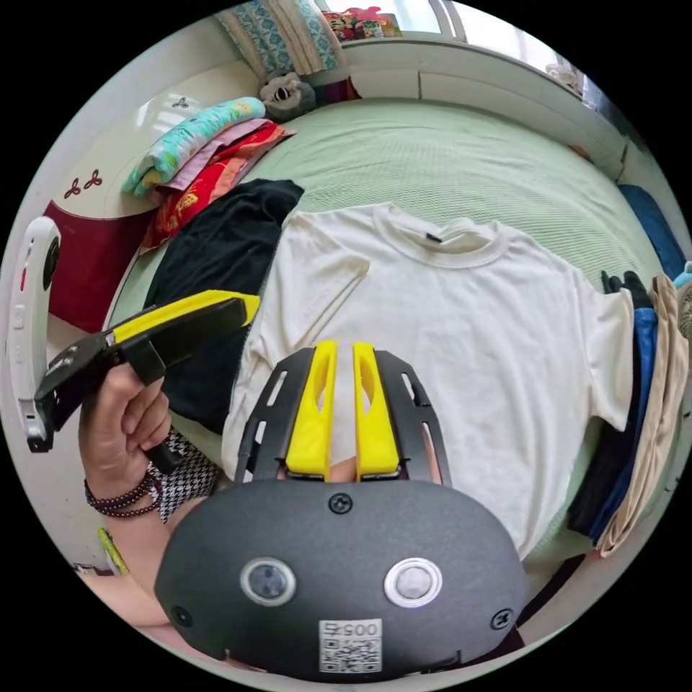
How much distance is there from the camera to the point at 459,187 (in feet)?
0.868

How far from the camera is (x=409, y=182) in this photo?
11.33 inches

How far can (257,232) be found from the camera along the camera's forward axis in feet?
0.852

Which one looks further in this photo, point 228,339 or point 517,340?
point 228,339

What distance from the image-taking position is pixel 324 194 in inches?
12.74

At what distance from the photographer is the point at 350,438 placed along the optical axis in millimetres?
215

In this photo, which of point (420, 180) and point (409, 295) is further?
point (420, 180)

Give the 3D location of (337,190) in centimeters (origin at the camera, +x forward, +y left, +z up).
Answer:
(31.7, 2.1, 30.8)

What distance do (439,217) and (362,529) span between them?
0.362 meters

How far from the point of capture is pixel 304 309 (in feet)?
0.856

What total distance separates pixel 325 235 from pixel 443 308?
20.1cm

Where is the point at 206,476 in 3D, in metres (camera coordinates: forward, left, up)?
(0.661, 0.635, -0.560)

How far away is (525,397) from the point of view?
17.7 centimetres

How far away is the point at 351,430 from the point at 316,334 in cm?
12.4

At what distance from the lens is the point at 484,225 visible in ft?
0.771

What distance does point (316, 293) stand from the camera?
0.262 m

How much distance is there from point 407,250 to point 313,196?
23.9 cm

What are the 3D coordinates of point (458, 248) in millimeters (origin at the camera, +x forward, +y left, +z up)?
(230, -150, 140)

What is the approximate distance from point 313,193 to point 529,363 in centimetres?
46.5

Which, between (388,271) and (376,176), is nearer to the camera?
(388,271)

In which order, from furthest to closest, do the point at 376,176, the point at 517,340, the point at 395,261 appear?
the point at 376,176 > the point at 395,261 > the point at 517,340

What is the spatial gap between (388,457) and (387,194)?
38.9 centimetres

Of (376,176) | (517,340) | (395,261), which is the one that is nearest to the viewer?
(517,340)
